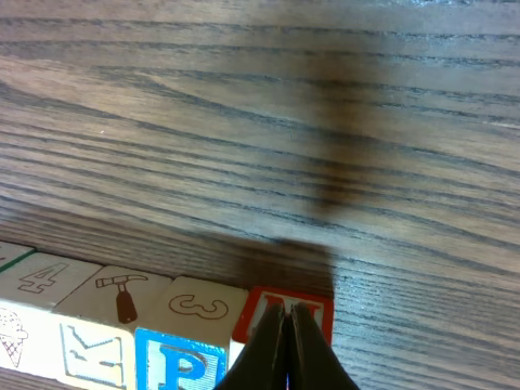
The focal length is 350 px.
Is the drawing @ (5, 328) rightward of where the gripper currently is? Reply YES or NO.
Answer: NO.
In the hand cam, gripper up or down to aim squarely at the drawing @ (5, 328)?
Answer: Down.
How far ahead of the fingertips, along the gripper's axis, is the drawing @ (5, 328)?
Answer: 0.5 inches.
